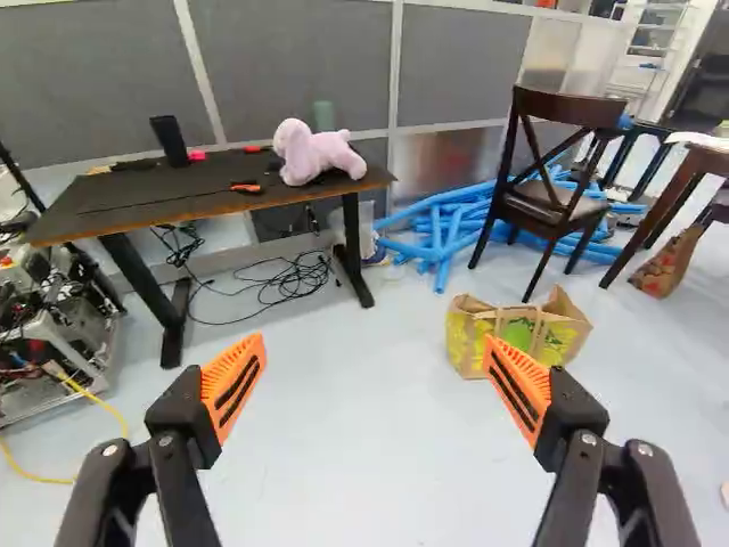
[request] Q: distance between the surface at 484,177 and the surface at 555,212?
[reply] roughly 0.940 meters
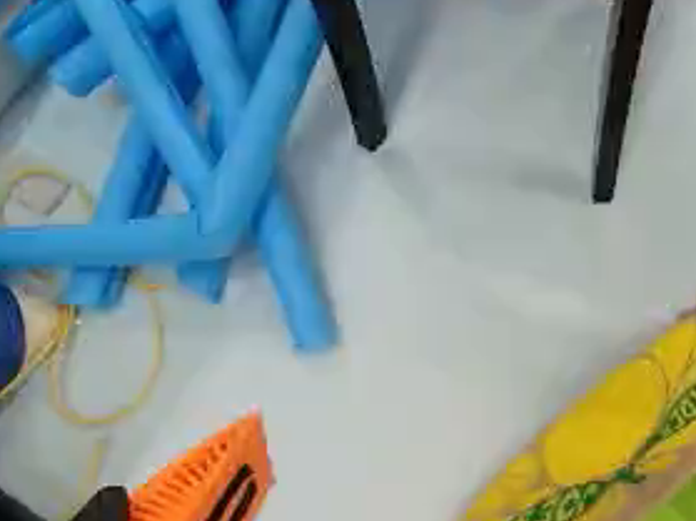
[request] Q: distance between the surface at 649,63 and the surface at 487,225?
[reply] roughly 0.369 meters
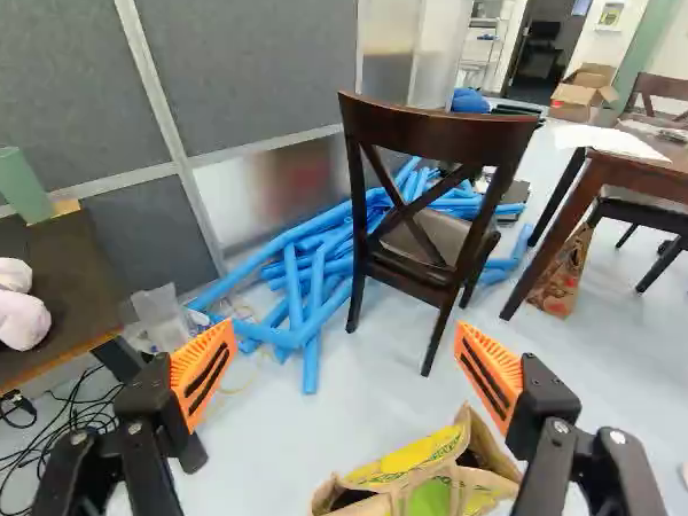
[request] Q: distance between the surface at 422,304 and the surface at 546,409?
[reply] roughly 1.274 meters
